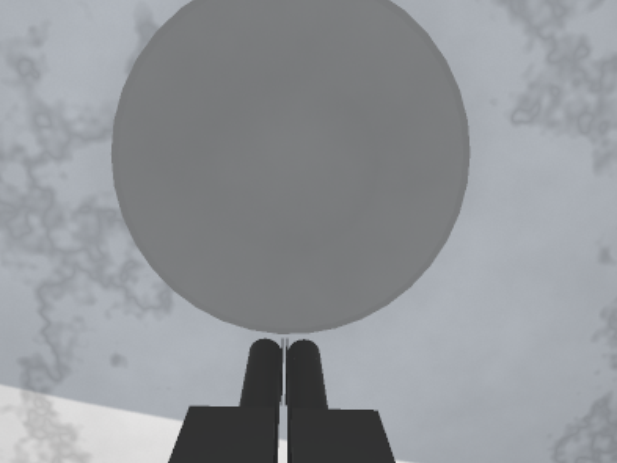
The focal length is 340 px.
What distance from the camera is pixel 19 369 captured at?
0.175 m

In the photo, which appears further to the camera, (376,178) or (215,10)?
(376,178)

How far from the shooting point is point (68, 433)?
0.186 m

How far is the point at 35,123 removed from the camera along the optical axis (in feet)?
0.494

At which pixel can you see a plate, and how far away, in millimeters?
[291,151], 161 millimeters

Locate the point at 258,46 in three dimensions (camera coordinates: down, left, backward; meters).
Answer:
(-0.081, 0.022, -0.144)

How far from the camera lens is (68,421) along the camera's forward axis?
184 mm

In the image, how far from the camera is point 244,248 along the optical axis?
16.8cm

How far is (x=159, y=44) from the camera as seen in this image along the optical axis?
0.129m

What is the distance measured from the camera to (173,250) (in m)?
0.152

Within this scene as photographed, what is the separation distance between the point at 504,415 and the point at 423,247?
0.126 m

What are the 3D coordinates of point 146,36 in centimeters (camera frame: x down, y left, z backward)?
(-8.9, 7.4, -14.8)

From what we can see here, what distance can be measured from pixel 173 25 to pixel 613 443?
1.065ft

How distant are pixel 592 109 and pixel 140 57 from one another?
211mm

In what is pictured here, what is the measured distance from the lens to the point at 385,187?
168 mm

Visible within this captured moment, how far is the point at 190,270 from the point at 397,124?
117 mm
